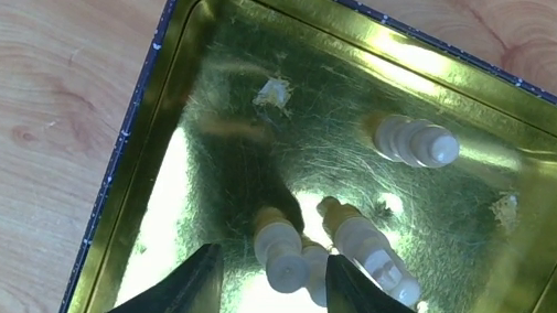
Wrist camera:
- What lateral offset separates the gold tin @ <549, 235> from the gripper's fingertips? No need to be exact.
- right: 11 cm
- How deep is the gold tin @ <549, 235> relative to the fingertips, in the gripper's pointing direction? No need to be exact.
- roughly 3 cm
